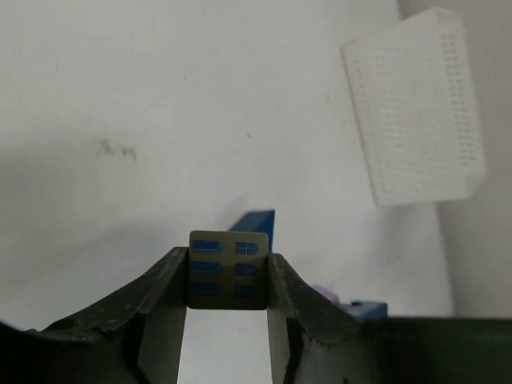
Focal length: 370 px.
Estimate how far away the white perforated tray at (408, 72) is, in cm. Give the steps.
Physical size ≈ 19.3 cm
Opposite edges: (399, 23), (437, 200)
Apparent size = sqrt((437 - 399)^2 + (200 - 23)^2) = 181 px
Distance = focal length * physical size / apparent size = 370 * 19.3 / 181 = 39.5 cm
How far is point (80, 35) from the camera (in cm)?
21.1
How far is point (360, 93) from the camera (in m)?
0.430
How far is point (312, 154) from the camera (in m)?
0.373
